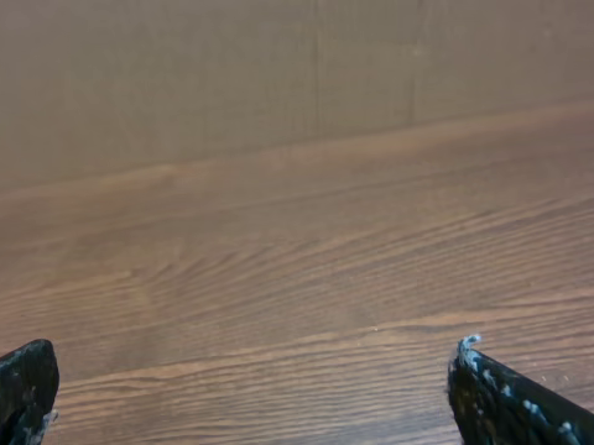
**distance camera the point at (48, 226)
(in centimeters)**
About 45.4 centimeters.

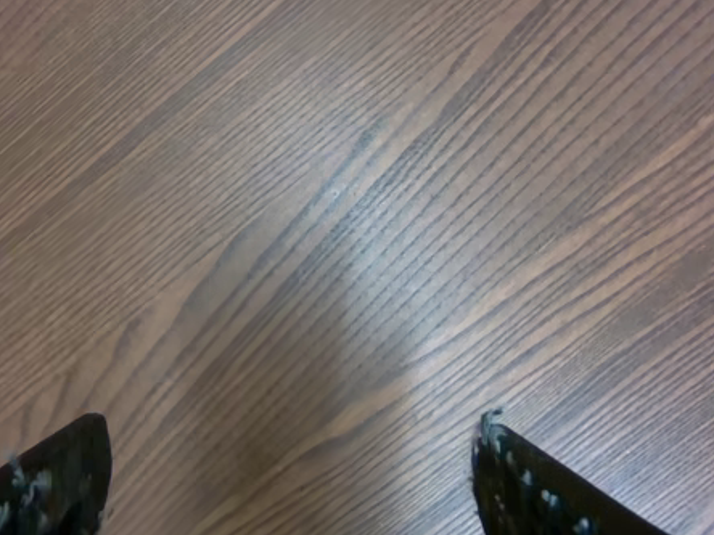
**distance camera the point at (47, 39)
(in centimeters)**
About 30.9 centimeters.

